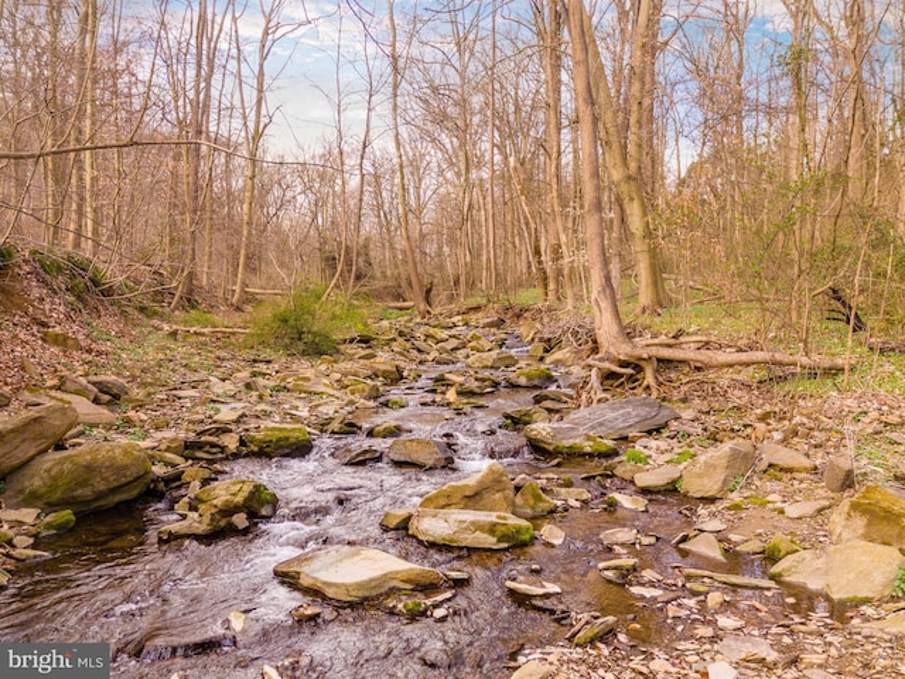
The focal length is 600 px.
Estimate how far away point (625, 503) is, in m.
5.76
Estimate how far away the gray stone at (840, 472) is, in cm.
516.4
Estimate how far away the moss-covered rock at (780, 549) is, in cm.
450.4
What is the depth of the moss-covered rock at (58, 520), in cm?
506.2
